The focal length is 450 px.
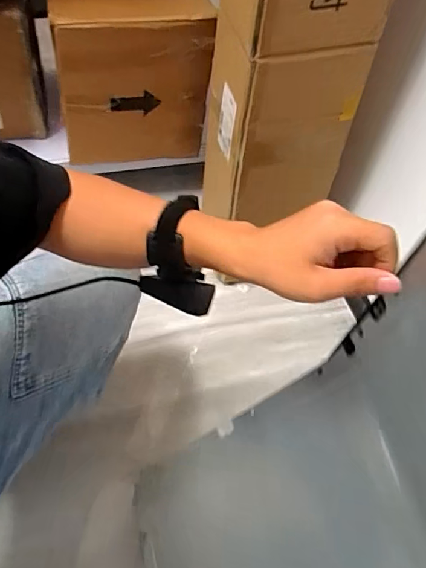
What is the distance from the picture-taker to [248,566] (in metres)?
0.82

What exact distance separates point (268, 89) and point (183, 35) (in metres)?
0.26

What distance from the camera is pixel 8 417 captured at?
1.719 ft

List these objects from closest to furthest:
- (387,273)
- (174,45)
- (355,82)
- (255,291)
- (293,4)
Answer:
(387,273) < (293,4) < (355,82) < (174,45) < (255,291)

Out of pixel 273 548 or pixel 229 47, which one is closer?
pixel 229 47

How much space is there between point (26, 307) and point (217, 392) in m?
0.47

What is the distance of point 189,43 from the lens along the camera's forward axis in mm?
794

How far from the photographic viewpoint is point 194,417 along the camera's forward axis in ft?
2.91

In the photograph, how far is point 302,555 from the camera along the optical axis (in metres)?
0.81

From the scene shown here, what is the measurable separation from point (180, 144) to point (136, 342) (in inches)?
17.90

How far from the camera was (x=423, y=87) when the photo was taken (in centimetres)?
88.1

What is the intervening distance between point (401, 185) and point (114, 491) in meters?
0.84

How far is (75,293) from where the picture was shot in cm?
58.0

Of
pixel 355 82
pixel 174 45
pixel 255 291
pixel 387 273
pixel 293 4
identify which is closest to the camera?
pixel 387 273

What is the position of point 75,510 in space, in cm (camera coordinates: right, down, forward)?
(-23.7, 37.1, 79.8)

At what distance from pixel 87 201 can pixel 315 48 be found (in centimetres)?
42.6

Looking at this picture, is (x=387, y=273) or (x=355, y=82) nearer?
(x=387, y=273)

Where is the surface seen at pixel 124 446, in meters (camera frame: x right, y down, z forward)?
(-0.166, 0.285, 0.851)

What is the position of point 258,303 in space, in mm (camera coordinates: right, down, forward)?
(96, 33, 1049)

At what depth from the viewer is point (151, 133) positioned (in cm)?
97.5

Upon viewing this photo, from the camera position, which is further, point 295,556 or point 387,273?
point 295,556

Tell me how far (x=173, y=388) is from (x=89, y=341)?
34.6 centimetres

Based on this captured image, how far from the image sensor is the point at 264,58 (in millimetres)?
596
